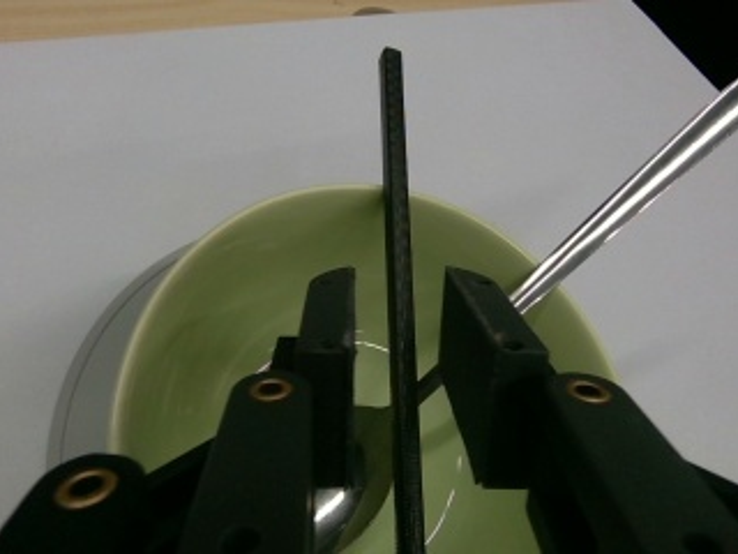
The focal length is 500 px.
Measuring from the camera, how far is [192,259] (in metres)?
0.113

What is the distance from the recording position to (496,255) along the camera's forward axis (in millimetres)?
150

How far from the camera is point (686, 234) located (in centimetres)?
29.2

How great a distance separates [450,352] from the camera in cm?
9.9

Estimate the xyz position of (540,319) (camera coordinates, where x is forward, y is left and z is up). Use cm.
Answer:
(15.0, -5.1, -1.3)

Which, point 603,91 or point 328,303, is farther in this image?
point 603,91

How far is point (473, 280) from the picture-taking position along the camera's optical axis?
0.100 meters

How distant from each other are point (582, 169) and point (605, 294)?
81 millimetres

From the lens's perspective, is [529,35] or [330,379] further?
[529,35]

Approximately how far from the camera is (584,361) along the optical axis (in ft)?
0.469

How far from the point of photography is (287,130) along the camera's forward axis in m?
0.234

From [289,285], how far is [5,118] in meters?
0.142

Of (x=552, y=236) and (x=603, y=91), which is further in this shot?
(x=603, y=91)

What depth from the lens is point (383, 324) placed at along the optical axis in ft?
0.559

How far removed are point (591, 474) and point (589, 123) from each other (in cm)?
30.4

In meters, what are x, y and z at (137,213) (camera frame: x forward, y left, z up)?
(0.190, 0.089, 0.024)

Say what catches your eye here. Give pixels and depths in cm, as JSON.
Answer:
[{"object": "silver spoon handle", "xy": [653, 174], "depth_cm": 14.0}, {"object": "pale green bowl", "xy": [215, 303], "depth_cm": 12.9}, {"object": "thin black stick", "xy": [393, 208], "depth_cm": 12.0}]
